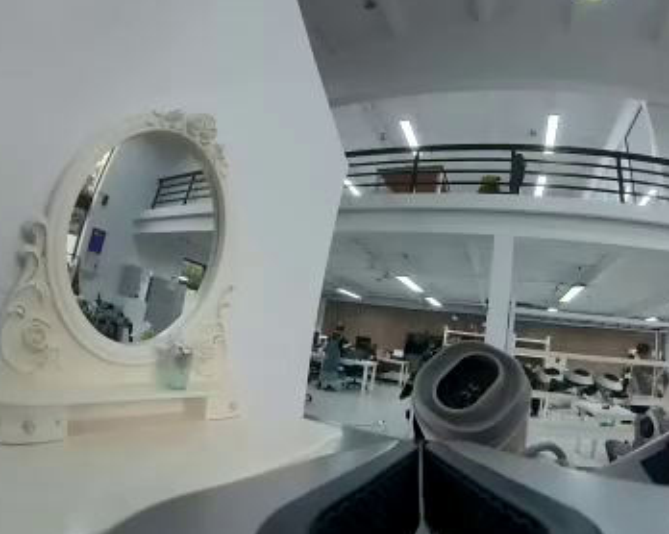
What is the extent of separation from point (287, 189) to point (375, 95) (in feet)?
12.80

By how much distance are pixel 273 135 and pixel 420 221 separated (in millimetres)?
2407

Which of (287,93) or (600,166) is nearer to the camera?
(287,93)

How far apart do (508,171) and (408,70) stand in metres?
2.18

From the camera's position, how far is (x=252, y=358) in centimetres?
109.4

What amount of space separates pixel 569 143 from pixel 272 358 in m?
5.33

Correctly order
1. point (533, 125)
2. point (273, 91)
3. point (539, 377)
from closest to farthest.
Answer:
1. point (273, 91)
2. point (539, 377)
3. point (533, 125)

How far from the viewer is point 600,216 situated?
218.1 cm

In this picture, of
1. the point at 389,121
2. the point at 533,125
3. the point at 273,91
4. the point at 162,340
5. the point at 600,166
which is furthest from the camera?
the point at 389,121

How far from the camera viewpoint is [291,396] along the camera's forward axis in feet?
4.31

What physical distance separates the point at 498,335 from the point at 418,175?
2257 mm

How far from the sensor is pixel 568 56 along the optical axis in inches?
102.90

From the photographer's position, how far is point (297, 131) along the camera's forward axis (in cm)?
123.9

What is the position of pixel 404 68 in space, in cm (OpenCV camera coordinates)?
(85.2, -298.0, 385.4)

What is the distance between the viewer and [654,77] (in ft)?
6.60

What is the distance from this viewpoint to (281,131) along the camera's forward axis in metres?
1.15

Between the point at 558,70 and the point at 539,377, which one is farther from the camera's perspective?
the point at 558,70

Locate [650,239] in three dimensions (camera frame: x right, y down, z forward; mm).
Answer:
(3283, -420, 1914)

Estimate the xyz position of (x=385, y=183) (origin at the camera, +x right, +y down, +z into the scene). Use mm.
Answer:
(627, -1106, 3747)

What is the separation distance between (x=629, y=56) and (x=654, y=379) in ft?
14.00

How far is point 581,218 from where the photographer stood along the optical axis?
2323mm

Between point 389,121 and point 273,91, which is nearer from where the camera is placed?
point 273,91

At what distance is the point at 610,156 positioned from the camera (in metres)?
2.48
